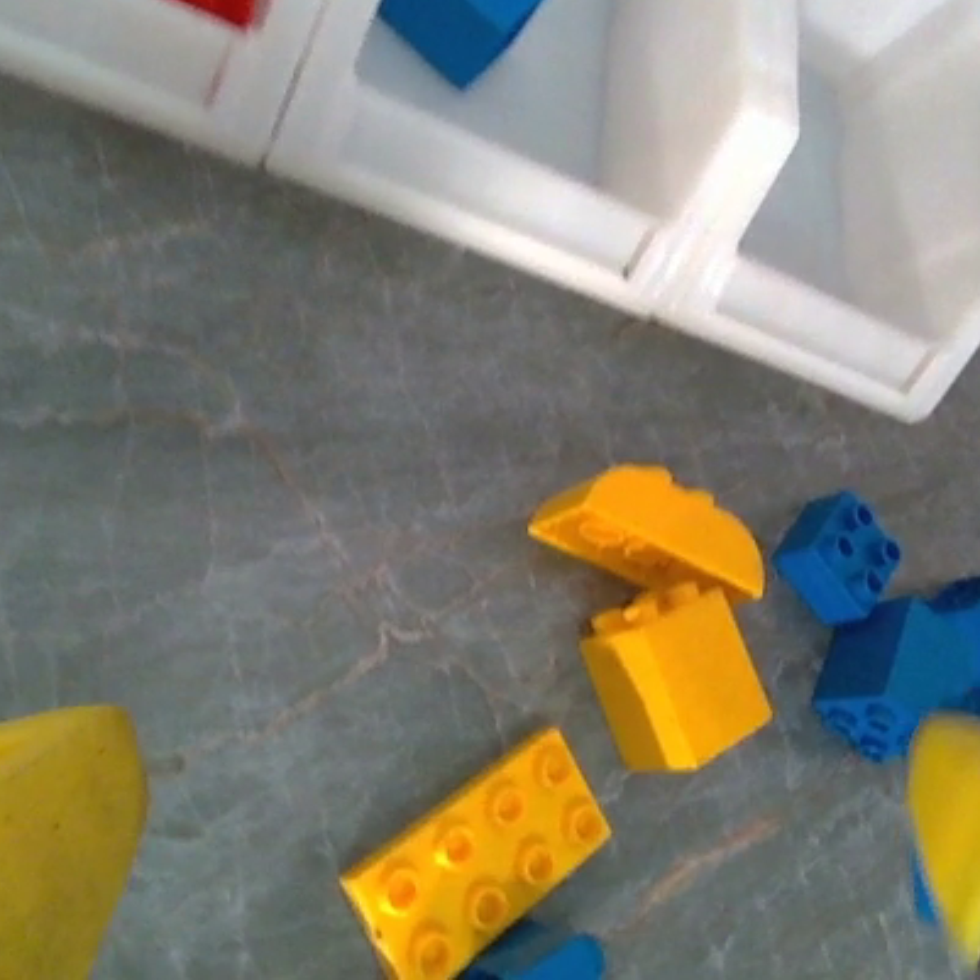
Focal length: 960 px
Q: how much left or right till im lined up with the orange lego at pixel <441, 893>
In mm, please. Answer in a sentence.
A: Laterally, the orange lego at pixel <441, 893> lies away from the gripper tips by 38 mm to the left.
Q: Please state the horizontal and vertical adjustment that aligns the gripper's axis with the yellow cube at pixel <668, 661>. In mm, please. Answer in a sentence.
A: The alignment correction needed for the yellow cube at pixel <668, 661> in the gripper's own frame is 16 mm to the right and 101 mm down.
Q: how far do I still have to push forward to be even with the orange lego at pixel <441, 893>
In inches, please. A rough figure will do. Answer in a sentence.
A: Along the tool axis, the orange lego at pixel <441, 893> sits beyond the tool tip by 3 in.
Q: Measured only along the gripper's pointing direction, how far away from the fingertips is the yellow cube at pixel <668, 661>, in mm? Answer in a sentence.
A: Depth-wise, along the approach, the yellow cube at pixel <668, 661> lies in front of the fingers by 128 mm.
